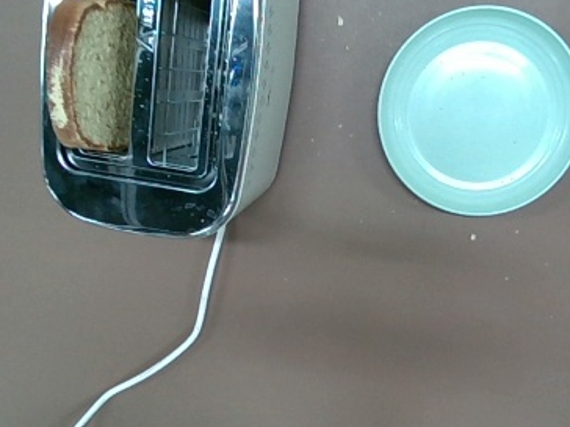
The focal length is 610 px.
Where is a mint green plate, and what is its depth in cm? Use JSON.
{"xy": [484, 94], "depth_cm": 59.2}
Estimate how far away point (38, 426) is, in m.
0.71
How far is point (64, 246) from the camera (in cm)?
65.5
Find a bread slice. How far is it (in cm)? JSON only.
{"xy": [91, 28], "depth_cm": 39.7}
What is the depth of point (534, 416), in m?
0.68
